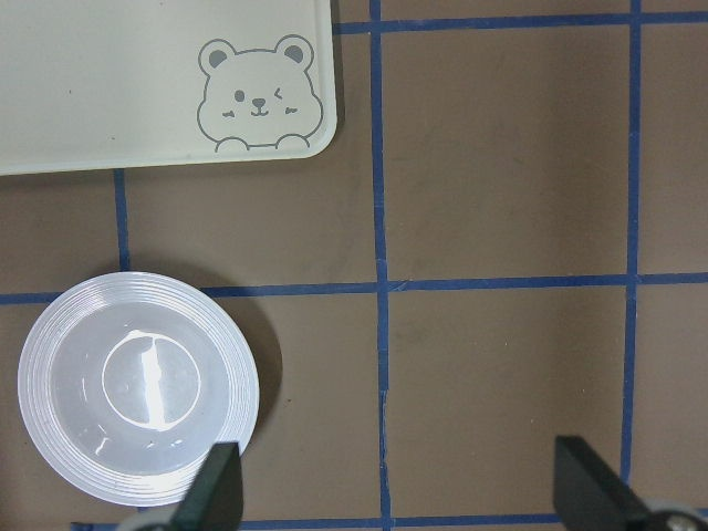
Would you say the empty round white plate near (38, 387) sits under 260 millimetres away from the camera? Write 1 for yes and 0 for no.
0
Depth reading at the cream tray near (111, 90)? No need to be exact. Tell me briefly.
Looks like 474 millimetres.
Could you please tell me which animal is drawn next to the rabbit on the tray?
There's no rabbit, only a bear.
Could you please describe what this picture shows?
A round, pale plate and part of a white tray with a bear drawing rest on a brown surface marked with a grid of blue tape, with dark gripper fingers at the bottom edge.
